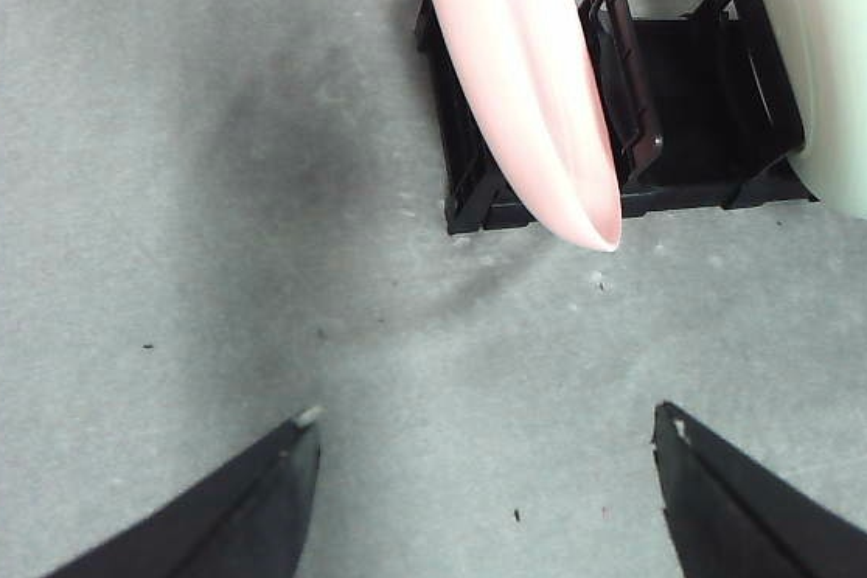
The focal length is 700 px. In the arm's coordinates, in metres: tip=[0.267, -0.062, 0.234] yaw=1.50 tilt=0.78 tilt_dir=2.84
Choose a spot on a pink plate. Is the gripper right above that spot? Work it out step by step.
Pink plate: pixel (516, 58)
Spot straight below the gripper: (387, 507)
Offset right in the picture ≈ 0.020 m
Offset up in the picture ≈ 0.122 m
Picture right, in the arm's axes = (cos(yaw), sin(yaw)) = (cos(1.50), sin(1.50)) = (0.071, 0.997)
Picture up, in the arm's axes = (-sin(yaw), cos(yaw)) = (-0.997, 0.071)
Move = offset right × picture right + offset up × picture up = 0.020 × (0.071, 0.997) + 0.122 × (-0.997, 0.071) = (-0.120, 0.029) m
Target = tip + move = (0.267, -0.062) + (-0.120, 0.029) = (0.147, -0.033) m
Length of the move = √((-0.120)² + 0.029²) = 0.123 m
Lined up (within 0.02 m)? 0.123 ≥ 0.02, so no
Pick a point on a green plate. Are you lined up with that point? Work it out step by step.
Green plate: pixel (850, 41)
Spot straight below the gripper: (387, 507)
Offset right in the picture ≈ 0.151 m
Offset up in the picture ≈ 0.155 m
Picture right, in the arm's axes = (cos(yaw), sin(yaw)) = (cos(1.50), sin(1.50)) = (0.071, 0.997)
Picture up, in the arm's axes = (-sin(yaw), cos(yaw)) = (-0.997, 0.071)
Move = offset right × picture right + offset up × picture up = 0.151 × (0.071, 0.997) + 0.155 × (-0.997, 0.071) = (-0.144, 0.162) m
Target = tip + move = (0.267, -0.062) + (-0.144, 0.162) = (0.123, 0.100) m
Length of the move = √((-0.144)² + 0.162²) = 0.217 m
Lined up (within 0.02 m)? 0.217 ≥ 0.02, so no
